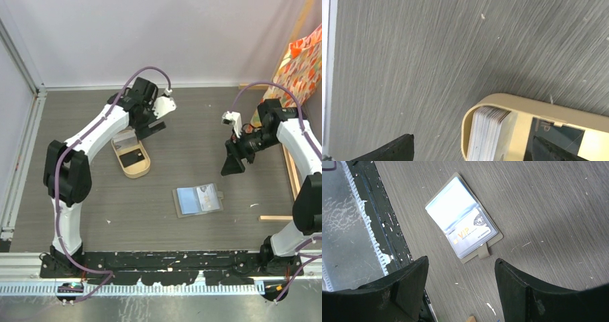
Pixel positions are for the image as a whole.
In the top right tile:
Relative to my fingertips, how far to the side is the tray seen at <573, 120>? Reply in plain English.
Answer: 93 millimetres to the right to line up with the tray seen at <573, 120>.
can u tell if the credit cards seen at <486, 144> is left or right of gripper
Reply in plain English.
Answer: Looks like right.
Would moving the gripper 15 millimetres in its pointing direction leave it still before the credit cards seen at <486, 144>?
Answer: Yes
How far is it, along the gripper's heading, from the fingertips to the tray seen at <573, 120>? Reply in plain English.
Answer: Estimated 38 millimetres.
